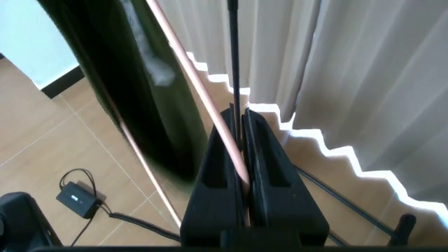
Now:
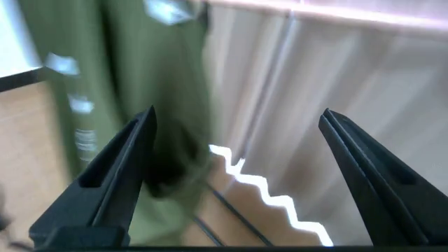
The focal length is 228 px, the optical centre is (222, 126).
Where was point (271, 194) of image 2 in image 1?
[330, 147]
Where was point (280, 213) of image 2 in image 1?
[342, 164]
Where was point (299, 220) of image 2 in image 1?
[363, 170]
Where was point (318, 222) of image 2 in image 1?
[387, 170]
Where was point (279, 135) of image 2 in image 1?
[333, 85]
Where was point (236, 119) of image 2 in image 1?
[281, 75]
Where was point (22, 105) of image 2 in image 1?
[82, 99]
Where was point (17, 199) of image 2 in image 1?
[104, 179]
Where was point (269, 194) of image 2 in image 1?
[327, 146]
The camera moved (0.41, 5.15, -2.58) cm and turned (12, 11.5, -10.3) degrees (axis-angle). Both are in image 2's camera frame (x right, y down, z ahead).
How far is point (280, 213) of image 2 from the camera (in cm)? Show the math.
Same point in image 1: (342, 164)
Lens distortion: small
Corrected for the turn = (342, 164) rotated by (-12, -11.5, 10.3) degrees = (282, 227)
Parallax in y = 227 - 213 = 14 px
Pixels from centre = 227 - 126 = 101 px
Depth = (focal length * move down - pixels from centre * move ahead) / parallax = (228 * 5.15 - 101 * (-2.58)) / 14 = (1174.2 - (-260.58)) / 14 = 1434.78 / 14 = 102.5 cm
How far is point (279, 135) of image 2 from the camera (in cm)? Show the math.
Same point in image 1: (333, 85)
Lens distortion: small
Corrected for the turn = (333, 85) rotated by (-12, -11.5, 10.3) degrees = (281, 149)
Parallax in y = 149 - 135 = 14 px
Pixels from centre = 149 - 126 = 23 px
Depth = (focal length * move down - pixels from centre * move ahead) / parallax = (228 * 5.15 - 23 * (-2.58)) / 14 = (1174.2 - (-59.34)) / 14 = 1233.54 / 14 = 88.1 cm
